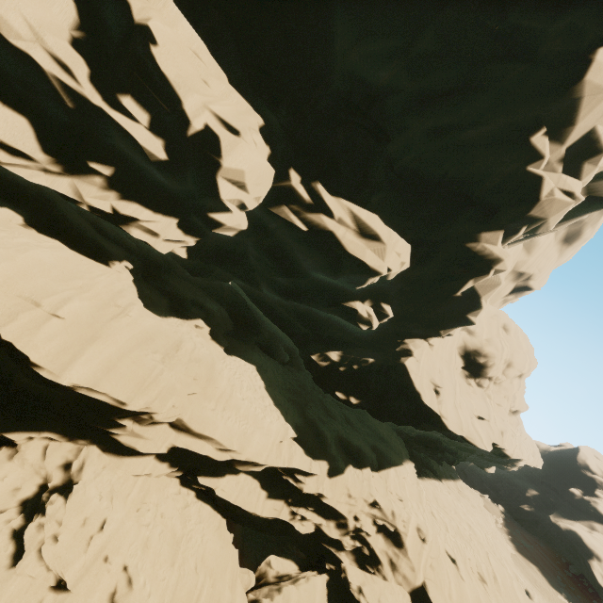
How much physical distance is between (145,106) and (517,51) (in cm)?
1385

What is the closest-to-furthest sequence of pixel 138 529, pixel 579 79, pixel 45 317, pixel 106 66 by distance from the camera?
pixel 106 66 → pixel 45 317 → pixel 138 529 → pixel 579 79

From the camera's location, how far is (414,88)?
1310cm

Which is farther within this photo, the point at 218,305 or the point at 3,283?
the point at 218,305

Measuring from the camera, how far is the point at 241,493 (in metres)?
13.8

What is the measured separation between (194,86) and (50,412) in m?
12.0

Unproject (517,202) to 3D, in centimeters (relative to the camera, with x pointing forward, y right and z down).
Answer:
(1434, 1028, -473)

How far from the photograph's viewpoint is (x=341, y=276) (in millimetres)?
14844

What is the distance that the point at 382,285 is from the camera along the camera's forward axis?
1694 cm

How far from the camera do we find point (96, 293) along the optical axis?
11.0 metres

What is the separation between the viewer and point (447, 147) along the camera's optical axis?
1422 centimetres

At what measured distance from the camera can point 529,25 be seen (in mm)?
11531

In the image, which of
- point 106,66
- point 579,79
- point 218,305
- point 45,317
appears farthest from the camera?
point 218,305

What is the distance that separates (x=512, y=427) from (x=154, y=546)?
894 inches

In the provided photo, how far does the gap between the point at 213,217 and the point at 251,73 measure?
20.1 ft

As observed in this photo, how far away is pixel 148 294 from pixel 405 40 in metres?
15.5

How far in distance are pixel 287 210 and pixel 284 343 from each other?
1845 cm

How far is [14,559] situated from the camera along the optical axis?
8.02 meters

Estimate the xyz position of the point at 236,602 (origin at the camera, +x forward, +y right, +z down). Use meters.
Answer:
(11.81, -2.53, 11.79)

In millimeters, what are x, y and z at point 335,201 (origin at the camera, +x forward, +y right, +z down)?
(13531, 1543, -4503)

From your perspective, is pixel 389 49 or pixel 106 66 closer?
pixel 106 66

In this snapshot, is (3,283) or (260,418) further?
(260,418)

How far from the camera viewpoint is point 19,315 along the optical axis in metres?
8.34
